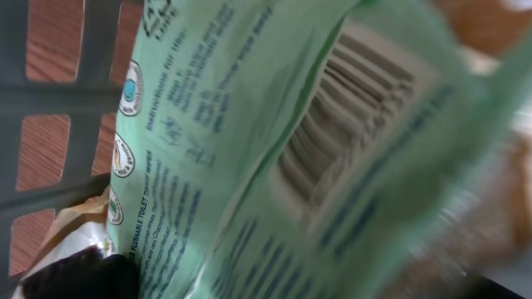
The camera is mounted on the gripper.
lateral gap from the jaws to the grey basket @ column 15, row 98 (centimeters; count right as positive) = -6.5
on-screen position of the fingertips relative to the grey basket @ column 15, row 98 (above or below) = below
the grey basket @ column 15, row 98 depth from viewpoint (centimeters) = 7.5
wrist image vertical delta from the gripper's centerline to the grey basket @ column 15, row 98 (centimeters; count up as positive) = 5.5
